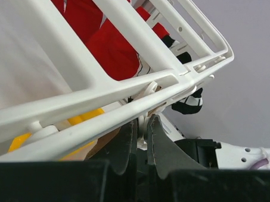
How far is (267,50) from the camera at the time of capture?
1.888 feet

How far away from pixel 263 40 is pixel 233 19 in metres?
0.090

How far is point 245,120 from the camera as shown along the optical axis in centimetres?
69.7

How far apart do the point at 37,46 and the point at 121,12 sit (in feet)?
1.793

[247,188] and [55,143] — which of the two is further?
[55,143]

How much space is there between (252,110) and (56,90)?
1.792 ft

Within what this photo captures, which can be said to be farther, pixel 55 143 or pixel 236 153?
pixel 236 153

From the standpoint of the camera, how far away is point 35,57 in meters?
0.617

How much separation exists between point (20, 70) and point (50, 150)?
568 mm

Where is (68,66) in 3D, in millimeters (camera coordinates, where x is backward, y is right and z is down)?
(-111, -31, -16)

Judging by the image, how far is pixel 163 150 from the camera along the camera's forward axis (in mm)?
90

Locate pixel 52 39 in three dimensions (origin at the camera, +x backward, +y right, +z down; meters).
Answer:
(-0.111, -0.039, -0.029)

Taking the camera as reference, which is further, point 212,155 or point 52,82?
point 52,82

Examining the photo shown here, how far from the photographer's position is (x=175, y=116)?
0.804m

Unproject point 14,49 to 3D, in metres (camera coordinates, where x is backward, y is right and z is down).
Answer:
(-0.592, -0.306, -0.131)

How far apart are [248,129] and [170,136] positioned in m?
0.239

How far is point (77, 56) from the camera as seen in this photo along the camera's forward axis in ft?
0.354

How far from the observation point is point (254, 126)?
0.691 metres

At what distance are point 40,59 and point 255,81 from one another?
581 millimetres

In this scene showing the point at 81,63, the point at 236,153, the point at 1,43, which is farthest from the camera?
the point at 1,43

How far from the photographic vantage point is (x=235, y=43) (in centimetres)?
60.4

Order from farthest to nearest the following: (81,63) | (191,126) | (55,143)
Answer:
(191,126), (81,63), (55,143)

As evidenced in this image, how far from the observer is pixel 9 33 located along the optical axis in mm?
610
